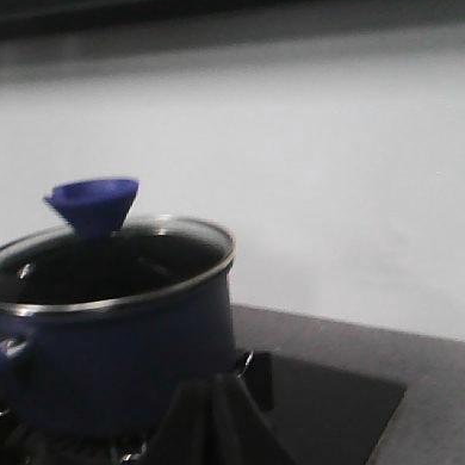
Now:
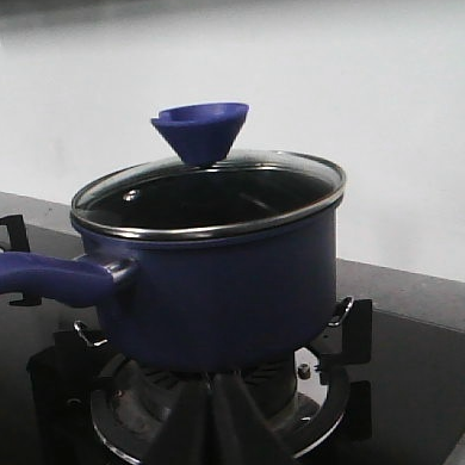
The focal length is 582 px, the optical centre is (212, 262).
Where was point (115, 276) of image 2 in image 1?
[10, 352]
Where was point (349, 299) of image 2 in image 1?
[248, 354]
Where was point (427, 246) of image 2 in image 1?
[323, 290]
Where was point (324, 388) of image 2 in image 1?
hidden
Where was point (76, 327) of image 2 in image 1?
out of view
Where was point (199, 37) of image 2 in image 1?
[98, 98]
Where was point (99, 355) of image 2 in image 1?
[2, 428]
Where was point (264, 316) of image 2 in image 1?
[164, 380]
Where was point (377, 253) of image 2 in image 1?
[279, 299]
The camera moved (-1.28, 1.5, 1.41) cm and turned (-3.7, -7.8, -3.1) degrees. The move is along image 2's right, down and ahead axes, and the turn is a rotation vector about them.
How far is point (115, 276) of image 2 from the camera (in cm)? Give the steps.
Same point in image 1: (10, 352)
Lens distortion: small
With the camera's turn undone = (10, 352) rotated by (3.7, 7.8, 3.1) degrees = (93, 303)
Disparity in y = 303 - 276 = 27 px
Pixels from centre = 303 - 262 = 41 px
Depth = (focal length * move down - pixels from centre * move ahead) / disparity = (582 * 1.5 - 41 * 1.41) / 27 = (873 - 57.81) / 27 = 815.19 / 27 = 30.2 cm
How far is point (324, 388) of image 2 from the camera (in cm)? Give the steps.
Same point in image 1: hidden, so can't triangulate
Depth by eye: about 40.0 cm
